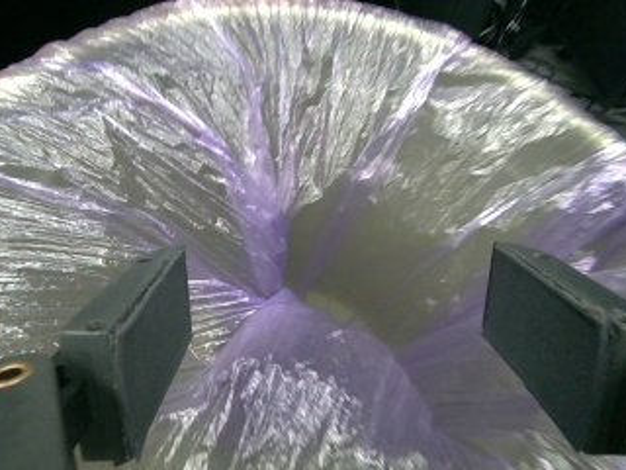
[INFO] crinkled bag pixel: x=278, y=196
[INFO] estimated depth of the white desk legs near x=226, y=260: Not in the image.
